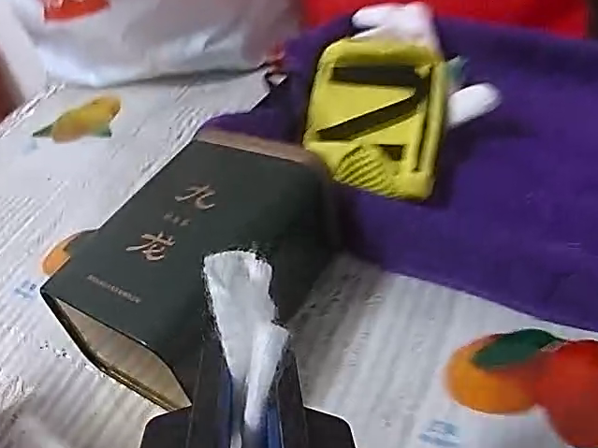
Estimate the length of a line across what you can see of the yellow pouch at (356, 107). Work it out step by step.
Actual span ≈ 8.1 cm
Endpoints: (308, 98), (445, 125)
Apparent span = sqrt((445 - 308)^2 + (125 - 98)^2) = 140 px
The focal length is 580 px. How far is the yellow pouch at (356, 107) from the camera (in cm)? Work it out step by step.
Depth = focal length * actual span / apparent span = 580 * 8.1 / 140 = 33.6 cm
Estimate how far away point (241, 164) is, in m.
0.264
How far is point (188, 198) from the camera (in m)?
0.253
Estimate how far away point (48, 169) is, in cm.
42.7
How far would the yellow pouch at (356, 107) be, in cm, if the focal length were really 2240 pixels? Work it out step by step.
Depth = focal length * actual span / apparent span = 2240 * 8.1 / 140 = 129.6 cm
